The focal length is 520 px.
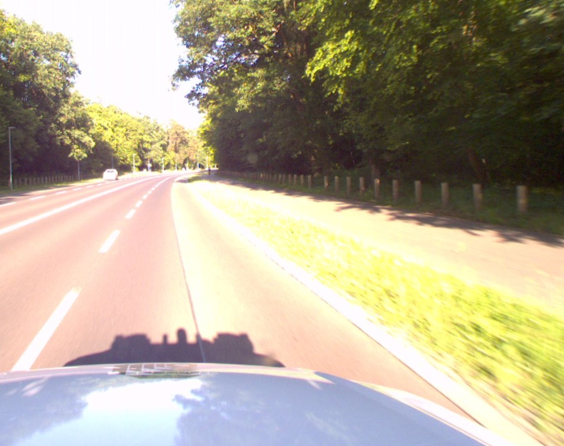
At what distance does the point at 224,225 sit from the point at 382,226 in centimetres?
375

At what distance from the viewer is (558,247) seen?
1025cm

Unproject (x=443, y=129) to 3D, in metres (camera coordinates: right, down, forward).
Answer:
(5.25, -3.23, 19.65)

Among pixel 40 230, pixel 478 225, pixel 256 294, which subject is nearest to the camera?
pixel 256 294

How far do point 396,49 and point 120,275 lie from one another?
39.5 ft

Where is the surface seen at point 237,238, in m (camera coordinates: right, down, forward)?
(-1.02, 0.33, 11.25)

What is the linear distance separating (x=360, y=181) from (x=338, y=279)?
1946cm

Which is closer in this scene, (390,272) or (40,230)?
(390,272)

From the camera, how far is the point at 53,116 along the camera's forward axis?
183 feet

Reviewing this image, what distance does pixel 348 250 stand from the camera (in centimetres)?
933

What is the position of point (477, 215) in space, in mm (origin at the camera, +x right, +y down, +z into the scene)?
(4622, -253, 14822)

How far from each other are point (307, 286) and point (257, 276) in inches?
30.6

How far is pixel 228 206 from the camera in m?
19.7

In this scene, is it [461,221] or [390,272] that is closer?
[390,272]

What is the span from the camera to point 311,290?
22.4ft

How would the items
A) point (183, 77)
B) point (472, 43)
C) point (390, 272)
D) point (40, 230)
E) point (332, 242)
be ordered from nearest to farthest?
1. point (390, 272)
2. point (332, 242)
3. point (40, 230)
4. point (472, 43)
5. point (183, 77)

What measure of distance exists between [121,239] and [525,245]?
291 inches

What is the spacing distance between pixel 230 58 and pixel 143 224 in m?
27.9

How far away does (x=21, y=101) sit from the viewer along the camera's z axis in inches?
2032

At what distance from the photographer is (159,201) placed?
907 inches

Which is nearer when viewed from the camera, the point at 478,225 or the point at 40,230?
the point at 40,230

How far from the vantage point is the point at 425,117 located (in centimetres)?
2018

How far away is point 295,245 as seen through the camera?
1017cm
